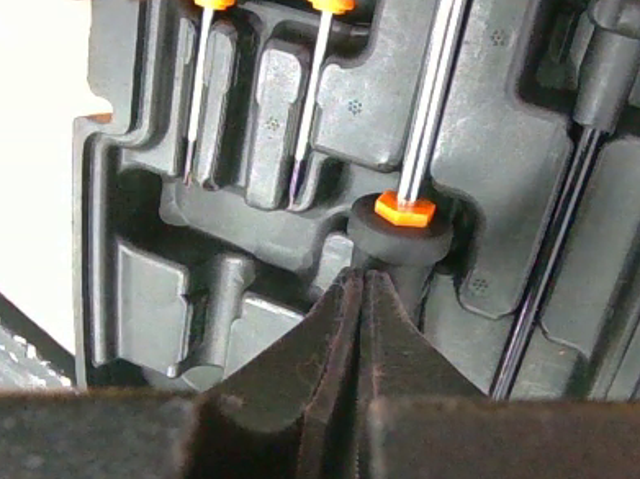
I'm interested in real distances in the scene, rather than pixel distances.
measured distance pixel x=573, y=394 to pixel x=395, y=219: 2.3 in
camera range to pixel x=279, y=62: 5.5 in
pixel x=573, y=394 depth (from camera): 5.7 in
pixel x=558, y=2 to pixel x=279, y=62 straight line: 2.4 in
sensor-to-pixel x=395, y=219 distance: 5.6 in
